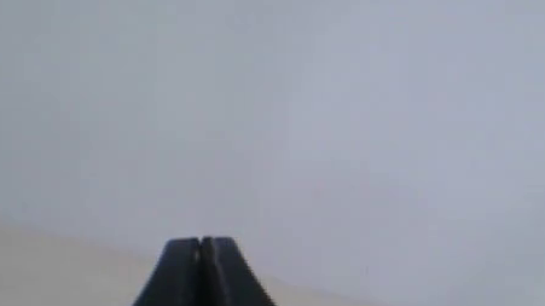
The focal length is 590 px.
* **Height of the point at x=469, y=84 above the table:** 28.3 centimeters
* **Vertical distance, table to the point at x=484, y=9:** 35.6 centimeters
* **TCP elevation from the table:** 34.6 centimeters
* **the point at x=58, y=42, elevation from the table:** 23.3 centimeters
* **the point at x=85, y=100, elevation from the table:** 17.7 centimeters
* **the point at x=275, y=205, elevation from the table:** 10.1 centimeters
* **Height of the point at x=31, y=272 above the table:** 0.0 centimeters
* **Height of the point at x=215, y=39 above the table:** 27.3 centimeters
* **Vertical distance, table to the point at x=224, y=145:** 16.0 centimeters
